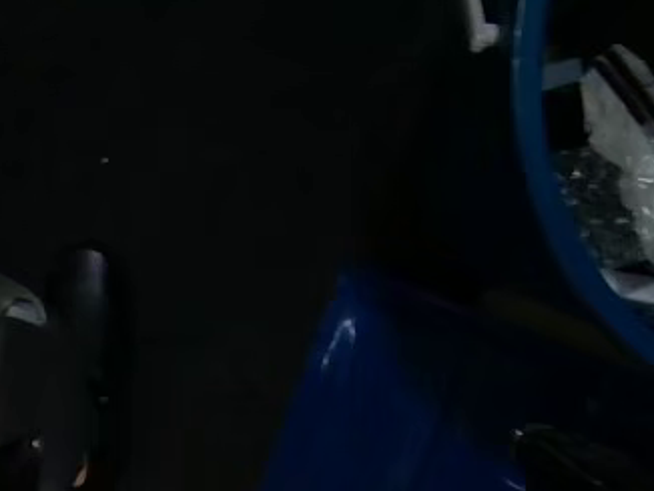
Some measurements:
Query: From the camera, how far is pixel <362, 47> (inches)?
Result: The depth is 25.1 in.
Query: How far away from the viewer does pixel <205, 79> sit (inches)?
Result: Around 24.4 in.
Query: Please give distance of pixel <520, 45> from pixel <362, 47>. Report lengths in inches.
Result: About 13.1 in apart.
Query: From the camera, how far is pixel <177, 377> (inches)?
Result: Roughly 24.1 in.
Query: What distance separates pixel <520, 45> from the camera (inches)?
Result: Estimated at 12.5 in.
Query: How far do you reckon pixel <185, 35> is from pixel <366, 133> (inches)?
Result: About 6.1 in apart.
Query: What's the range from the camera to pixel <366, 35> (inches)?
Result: 25.1 in.
